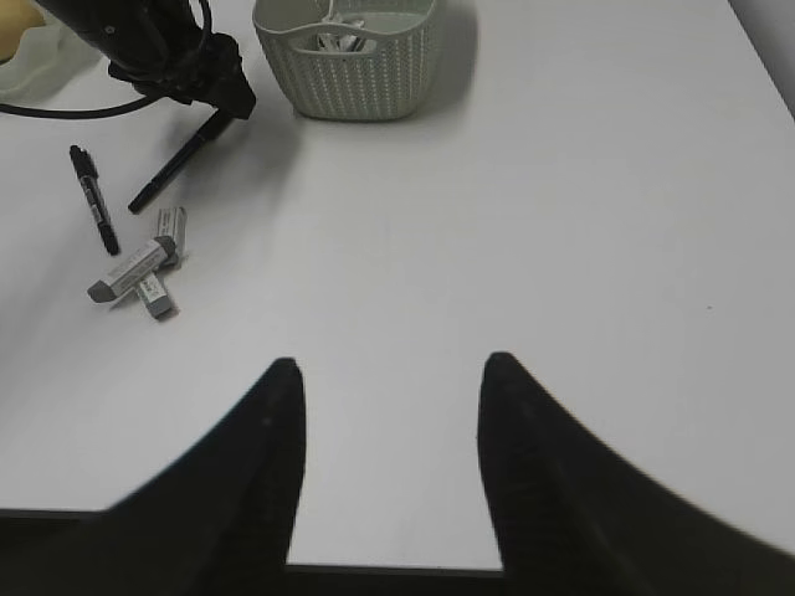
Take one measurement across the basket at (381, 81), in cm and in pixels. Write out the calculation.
Real size ≈ 13.9 cm
Opposite edges: (267, 60), (437, 60)
Size in pixels = 437 - 267 = 170 px
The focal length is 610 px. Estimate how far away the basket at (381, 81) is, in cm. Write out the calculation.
Depth = focal length × real size / size in pixels = 610 × 13.9 / 170 = 49.9 cm
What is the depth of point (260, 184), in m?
0.499
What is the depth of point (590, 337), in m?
0.389
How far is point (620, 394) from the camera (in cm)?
36.4
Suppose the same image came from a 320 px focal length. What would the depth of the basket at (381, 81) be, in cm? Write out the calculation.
Depth = focal length × real size / size in pixels = 320 × 13.9 / 170 = 26.2 cm
